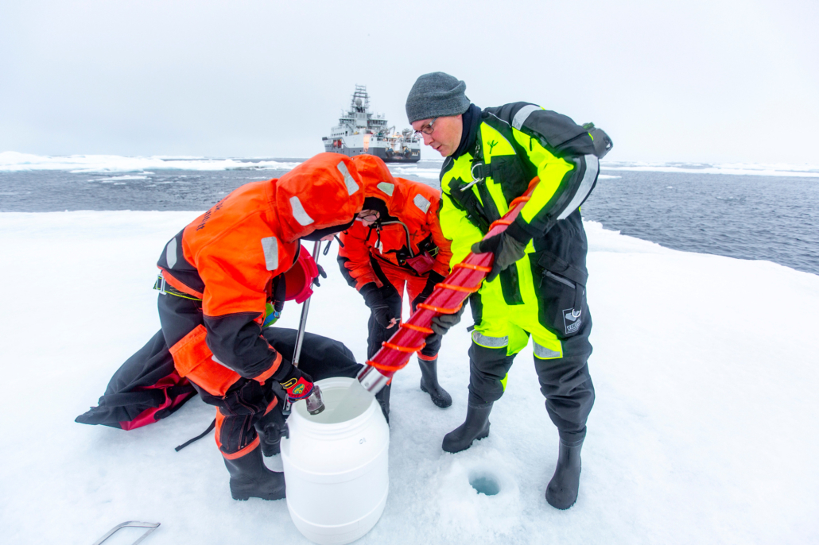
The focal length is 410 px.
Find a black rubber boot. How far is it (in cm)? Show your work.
Position in the image: (565, 476)
Edges: (558, 508), (574, 441)
Apparent size = √((574 − 558)² + (508 − 441)²) = 69 px
Physical size ≈ 27.4 cm
Distance from the camera = focal length × physical size / apparent size = 410 × 27.4 / 69 = 162.8 cm
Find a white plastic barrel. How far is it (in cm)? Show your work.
Position in the image: (336, 465)
Edges: (333, 544), (339, 377)
Apparent size = √((339 − 333)² + (544 − 377)²) = 167 px
Physical size ≈ 56.7 cm
Distance from the camera = focal length × physical size / apparent size = 410 × 56.7 / 167 = 139.2 cm
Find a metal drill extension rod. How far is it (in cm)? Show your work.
Position in the image: (301, 329)
Edges: (289, 412), (316, 241)
Apparent size = √((316 − 289)² + (412 − 241)²) = 173 px
Physical size ≈ 80.8 cm
Distance from the camera = focal length × physical size / apparent size = 410 × 80.8 / 173 = 191.5 cm
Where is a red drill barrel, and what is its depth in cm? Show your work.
Position in the image: (436, 307)
Edges: (366, 388), (538, 179)
Apparent size = √((538 − 366)² + (388 − 179)²) = 271 px
Physical size ≈ 95.6 cm
Distance from the camera = focal length × physical size / apparent size = 410 × 95.6 / 271 = 144.6 cm
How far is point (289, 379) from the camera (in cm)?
153.5
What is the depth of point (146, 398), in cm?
192.9
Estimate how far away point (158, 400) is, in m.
1.993
